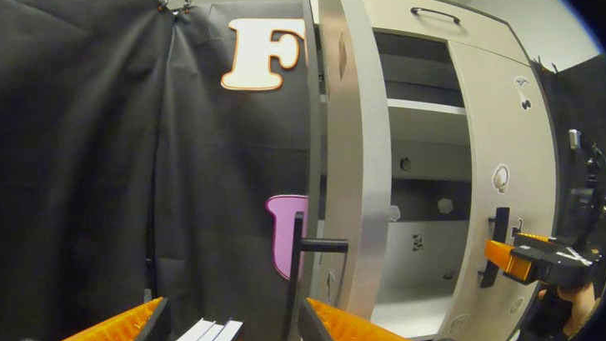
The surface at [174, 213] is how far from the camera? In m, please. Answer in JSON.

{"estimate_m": 0.625}

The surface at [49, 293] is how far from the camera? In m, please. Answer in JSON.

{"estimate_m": 0.253}

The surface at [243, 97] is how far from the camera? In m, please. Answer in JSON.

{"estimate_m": 0.690}

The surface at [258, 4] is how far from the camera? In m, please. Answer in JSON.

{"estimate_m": 0.709}

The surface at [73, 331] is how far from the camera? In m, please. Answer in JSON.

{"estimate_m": 0.284}

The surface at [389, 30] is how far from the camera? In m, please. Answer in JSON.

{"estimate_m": 0.409}

